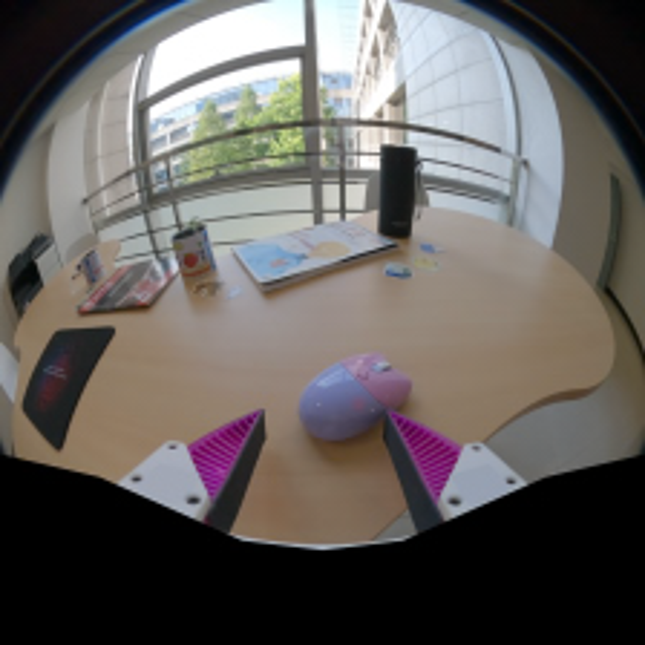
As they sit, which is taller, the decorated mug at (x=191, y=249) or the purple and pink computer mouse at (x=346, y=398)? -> It's the decorated mug.
